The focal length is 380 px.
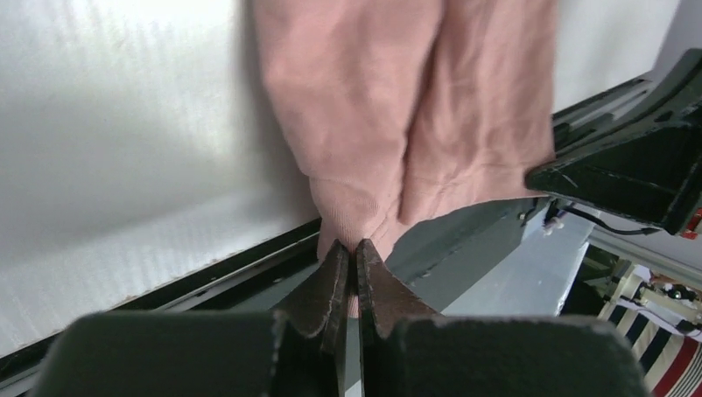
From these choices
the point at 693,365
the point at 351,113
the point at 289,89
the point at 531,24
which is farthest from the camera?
the point at 693,365

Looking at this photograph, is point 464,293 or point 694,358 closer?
point 464,293

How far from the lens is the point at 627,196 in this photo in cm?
23.6

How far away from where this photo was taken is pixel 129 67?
10.6 centimetres

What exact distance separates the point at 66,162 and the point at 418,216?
154 millimetres

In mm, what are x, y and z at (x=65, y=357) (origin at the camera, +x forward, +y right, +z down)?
(31, -24, 13)

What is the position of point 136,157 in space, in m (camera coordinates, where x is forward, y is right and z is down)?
(0.117, -0.066, -0.012)

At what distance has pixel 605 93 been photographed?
0.439 metres

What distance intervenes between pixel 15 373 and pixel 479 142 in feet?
0.740

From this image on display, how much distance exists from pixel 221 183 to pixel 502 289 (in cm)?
41.1

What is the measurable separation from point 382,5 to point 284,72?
0.053m

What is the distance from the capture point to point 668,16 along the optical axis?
506mm

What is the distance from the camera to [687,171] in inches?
8.56

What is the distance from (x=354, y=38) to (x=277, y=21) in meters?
0.034

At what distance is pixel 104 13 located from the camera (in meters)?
0.098

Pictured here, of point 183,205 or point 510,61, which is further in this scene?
point 510,61

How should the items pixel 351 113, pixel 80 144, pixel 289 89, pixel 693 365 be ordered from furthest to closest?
pixel 693 365 > pixel 351 113 > pixel 289 89 > pixel 80 144

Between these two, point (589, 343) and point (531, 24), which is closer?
point (589, 343)

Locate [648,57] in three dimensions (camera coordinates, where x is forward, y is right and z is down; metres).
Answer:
(0.518, 0.415, -0.198)

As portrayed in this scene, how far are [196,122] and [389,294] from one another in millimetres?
84

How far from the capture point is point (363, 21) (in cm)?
14.7

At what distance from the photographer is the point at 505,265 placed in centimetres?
42.3

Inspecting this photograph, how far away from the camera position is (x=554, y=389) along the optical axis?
0.095ft
